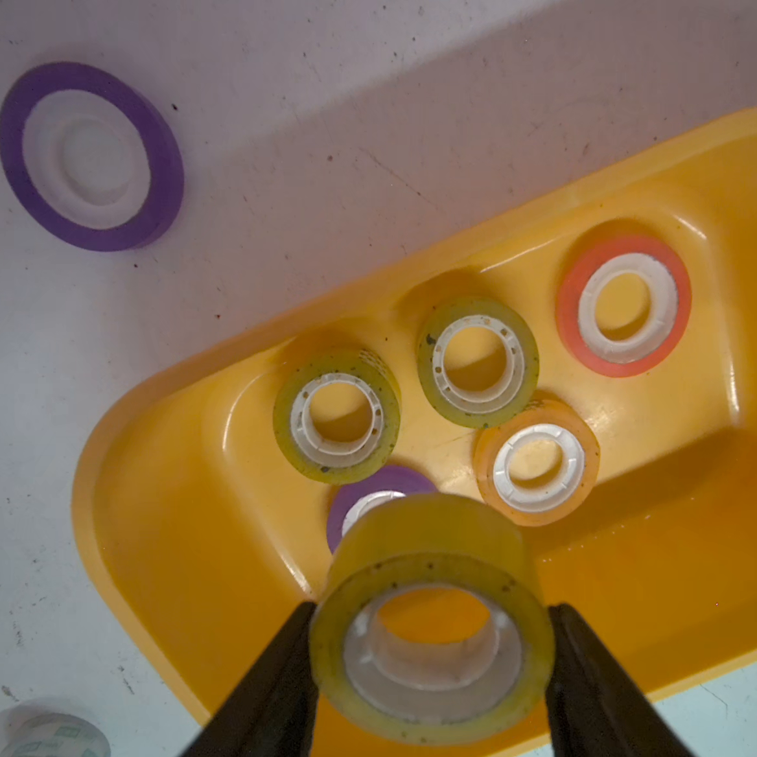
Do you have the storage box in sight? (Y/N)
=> Y
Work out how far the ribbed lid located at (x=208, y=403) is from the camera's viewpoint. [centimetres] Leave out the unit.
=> not in this picture
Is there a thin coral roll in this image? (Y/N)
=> Y
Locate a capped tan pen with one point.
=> not in this picture
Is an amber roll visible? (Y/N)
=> Y
